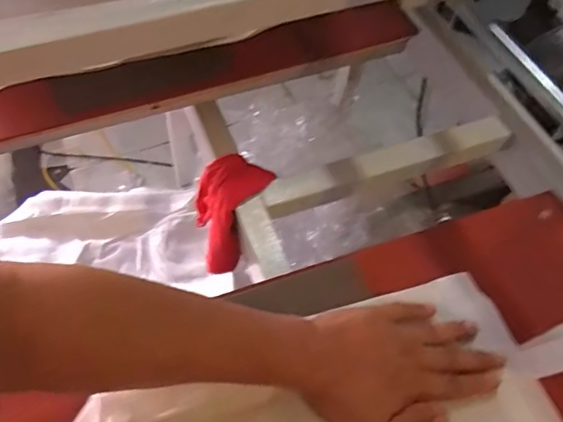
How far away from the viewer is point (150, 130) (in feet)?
5.164

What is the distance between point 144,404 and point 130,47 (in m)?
0.355

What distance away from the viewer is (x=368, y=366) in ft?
1.335

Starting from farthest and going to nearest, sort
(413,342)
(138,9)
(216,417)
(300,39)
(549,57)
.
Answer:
(549,57)
(300,39)
(138,9)
(413,342)
(216,417)

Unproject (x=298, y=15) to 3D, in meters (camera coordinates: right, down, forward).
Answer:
(0.017, -0.222, 0.562)

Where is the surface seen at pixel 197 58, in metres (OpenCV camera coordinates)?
(-0.118, -0.209, 0.660)

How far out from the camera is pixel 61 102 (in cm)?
65.2

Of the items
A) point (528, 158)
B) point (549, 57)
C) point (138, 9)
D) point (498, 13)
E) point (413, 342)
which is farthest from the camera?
point (498, 13)

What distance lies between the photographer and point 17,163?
5.105ft

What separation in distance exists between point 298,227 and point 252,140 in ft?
0.615

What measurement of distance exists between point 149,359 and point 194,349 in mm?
32

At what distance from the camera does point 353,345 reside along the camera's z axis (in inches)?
16.09

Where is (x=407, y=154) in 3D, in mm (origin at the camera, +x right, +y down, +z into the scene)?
(170, -78, 701)

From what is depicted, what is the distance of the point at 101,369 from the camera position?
31.8 cm

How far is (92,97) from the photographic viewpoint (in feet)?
2.171

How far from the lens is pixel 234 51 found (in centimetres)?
67.6

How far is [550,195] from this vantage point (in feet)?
1.891

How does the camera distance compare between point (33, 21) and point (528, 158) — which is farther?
point (528, 158)

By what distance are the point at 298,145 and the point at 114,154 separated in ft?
2.991

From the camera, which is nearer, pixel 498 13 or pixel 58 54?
pixel 58 54

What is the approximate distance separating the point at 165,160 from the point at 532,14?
5.237ft

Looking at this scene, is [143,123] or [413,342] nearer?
[413,342]
